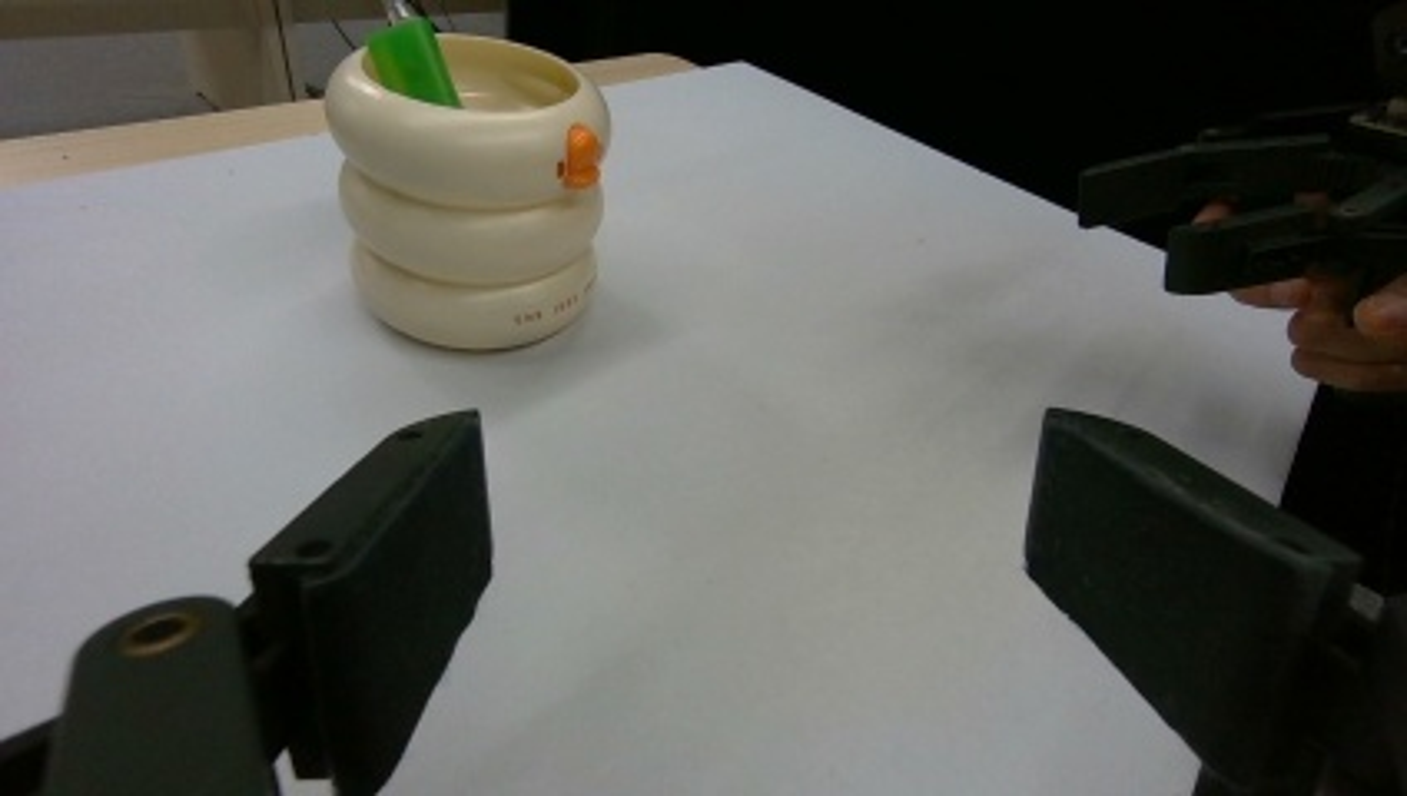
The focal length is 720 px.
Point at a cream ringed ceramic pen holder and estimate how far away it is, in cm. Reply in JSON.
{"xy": [466, 180], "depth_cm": 24.3}
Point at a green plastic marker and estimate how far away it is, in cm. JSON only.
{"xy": [403, 48], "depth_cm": 25.9}
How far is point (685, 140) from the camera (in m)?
0.51
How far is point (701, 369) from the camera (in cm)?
31.9
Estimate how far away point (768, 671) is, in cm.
21.6
